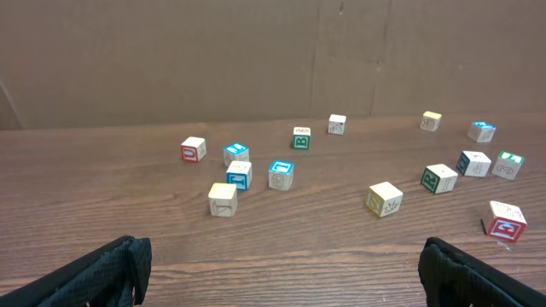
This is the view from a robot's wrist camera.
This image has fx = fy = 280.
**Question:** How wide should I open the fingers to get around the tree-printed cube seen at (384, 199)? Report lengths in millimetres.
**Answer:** Looks like 47 mm.

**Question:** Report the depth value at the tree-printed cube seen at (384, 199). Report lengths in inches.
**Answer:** Looks like 13.3 in.

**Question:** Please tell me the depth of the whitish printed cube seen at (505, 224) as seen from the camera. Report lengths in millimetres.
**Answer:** Close to 314 mm.

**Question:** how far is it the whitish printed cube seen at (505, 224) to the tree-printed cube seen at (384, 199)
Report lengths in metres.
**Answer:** It's about 0.135 m.

